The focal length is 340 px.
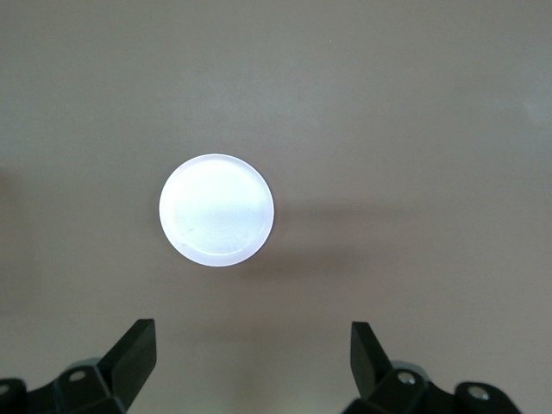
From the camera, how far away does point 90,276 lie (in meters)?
0.571

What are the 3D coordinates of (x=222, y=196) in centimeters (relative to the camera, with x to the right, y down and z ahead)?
(-9.3, -2.0, 55.3)

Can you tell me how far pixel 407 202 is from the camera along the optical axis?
559mm

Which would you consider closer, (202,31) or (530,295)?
(202,31)

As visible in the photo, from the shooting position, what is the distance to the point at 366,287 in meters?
0.581

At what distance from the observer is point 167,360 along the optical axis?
0.598m

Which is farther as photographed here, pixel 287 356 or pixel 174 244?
pixel 287 356

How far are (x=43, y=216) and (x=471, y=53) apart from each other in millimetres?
745

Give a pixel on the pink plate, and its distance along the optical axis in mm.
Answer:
[216, 210], 556 mm

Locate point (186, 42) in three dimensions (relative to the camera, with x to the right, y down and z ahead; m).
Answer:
(-0.142, -0.257, 0.514)

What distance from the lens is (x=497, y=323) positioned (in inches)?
23.34

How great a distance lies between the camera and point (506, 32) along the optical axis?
0.517m

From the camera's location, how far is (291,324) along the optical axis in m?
0.590

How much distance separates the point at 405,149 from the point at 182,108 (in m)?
0.367

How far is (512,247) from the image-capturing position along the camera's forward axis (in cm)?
57.2

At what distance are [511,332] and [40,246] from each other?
0.840 m

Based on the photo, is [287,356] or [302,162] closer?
[302,162]

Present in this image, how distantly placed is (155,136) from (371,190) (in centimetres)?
36.3
